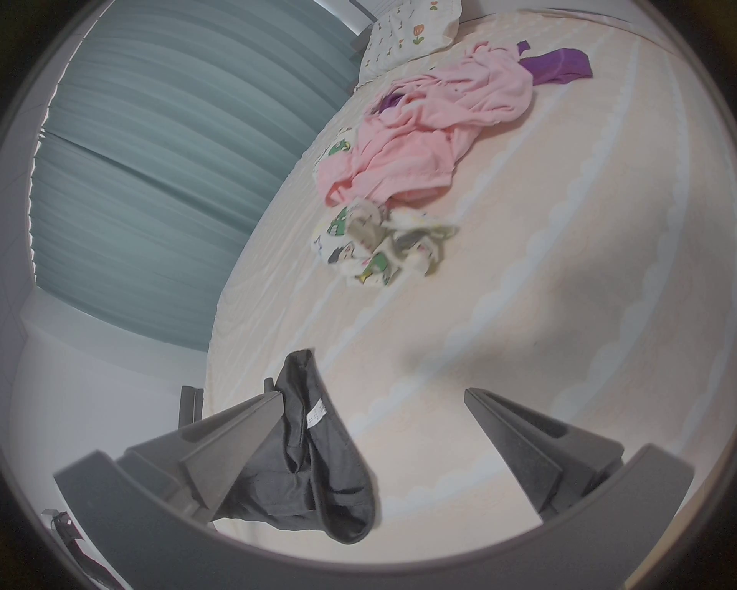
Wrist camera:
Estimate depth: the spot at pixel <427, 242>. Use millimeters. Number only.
145

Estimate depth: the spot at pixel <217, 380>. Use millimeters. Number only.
608

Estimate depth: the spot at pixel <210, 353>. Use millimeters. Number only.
873

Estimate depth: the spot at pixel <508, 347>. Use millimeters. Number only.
104

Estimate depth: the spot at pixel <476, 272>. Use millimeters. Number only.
134

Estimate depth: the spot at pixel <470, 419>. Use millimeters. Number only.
104

